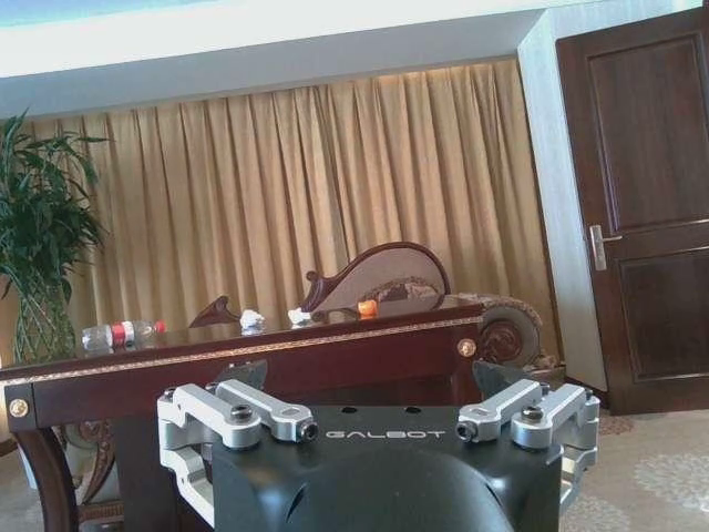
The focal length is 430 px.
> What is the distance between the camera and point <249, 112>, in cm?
313.9 cm
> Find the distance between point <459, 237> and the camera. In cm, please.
315.6 cm
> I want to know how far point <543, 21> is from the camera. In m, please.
2.440 m
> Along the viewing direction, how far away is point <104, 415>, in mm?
1001 mm
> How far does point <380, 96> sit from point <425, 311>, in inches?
101.3 in
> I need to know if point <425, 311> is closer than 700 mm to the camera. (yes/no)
No
